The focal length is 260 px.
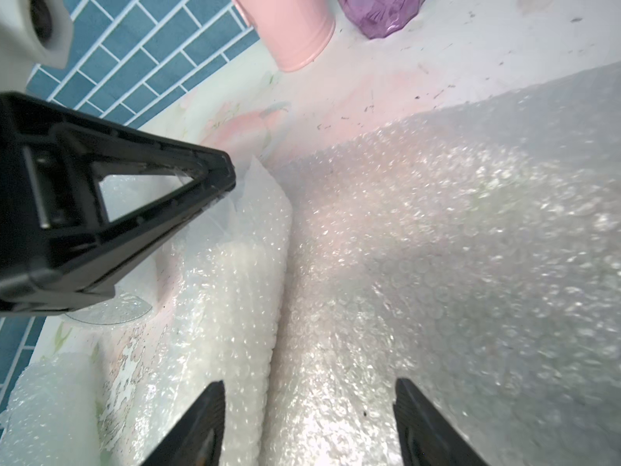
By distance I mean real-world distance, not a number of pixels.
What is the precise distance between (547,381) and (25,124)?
244 millimetres

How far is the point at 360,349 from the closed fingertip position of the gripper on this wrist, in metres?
0.10

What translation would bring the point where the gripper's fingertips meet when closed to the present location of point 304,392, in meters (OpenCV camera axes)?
(-0.002, 0.056, 0.095)

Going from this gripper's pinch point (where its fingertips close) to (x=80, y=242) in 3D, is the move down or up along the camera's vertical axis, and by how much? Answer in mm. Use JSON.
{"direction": "up", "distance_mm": 50}

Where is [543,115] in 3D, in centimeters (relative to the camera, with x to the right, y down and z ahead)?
(15.6, -7.3, 18.3)

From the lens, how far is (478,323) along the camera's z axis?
156 millimetres

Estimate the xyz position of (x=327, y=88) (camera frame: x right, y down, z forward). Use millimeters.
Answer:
(19, -156, 311)

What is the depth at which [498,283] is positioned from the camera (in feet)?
0.52

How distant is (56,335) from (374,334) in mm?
571

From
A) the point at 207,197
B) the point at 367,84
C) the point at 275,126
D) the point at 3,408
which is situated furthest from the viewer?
the point at 3,408

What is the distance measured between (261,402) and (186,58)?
587 millimetres

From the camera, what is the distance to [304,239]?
24.1cm

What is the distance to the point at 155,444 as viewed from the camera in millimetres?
147

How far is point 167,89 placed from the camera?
22.52 inches

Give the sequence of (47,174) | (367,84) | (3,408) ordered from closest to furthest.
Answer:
(47,174) < (367,84) < (3,408)

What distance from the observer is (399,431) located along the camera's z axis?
0.291 feet

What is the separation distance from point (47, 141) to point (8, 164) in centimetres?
1.3

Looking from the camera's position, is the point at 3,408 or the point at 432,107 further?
the point at 3,408

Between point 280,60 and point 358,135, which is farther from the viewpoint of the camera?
point 280,60

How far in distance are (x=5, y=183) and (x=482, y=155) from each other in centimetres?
24.7

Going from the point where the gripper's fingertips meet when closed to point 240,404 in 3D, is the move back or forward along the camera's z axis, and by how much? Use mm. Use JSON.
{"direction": "forward", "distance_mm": 73}

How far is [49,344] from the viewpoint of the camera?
44.6cm

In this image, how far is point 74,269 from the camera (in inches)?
3.30

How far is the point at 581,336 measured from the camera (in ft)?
0.44

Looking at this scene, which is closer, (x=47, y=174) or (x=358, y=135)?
(x=47, y=174)

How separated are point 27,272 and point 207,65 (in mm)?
570

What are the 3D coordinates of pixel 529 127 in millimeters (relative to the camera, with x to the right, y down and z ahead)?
(148, -67, 184)
